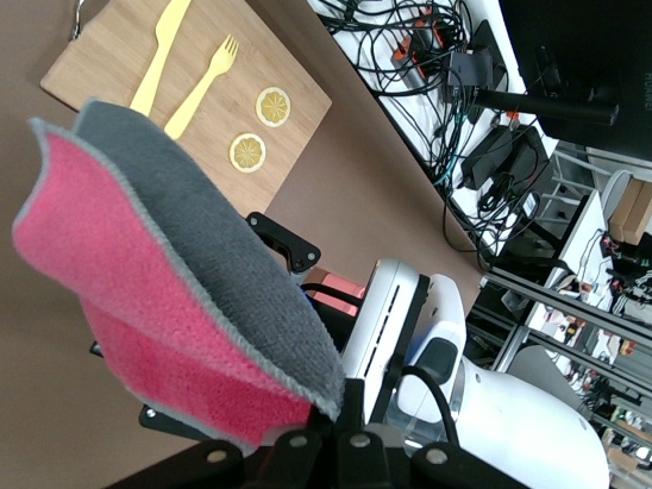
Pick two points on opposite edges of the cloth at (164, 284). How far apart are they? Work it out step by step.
True size ~ 6.8 cm
Opposite edges: (96, 338), (244, 221)
Apparent size = sqrt((244 - 96)**2 + (338 - 221)**2) = 189 px
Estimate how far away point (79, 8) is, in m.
0.49
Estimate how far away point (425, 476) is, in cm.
10.4
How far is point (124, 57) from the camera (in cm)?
53.1
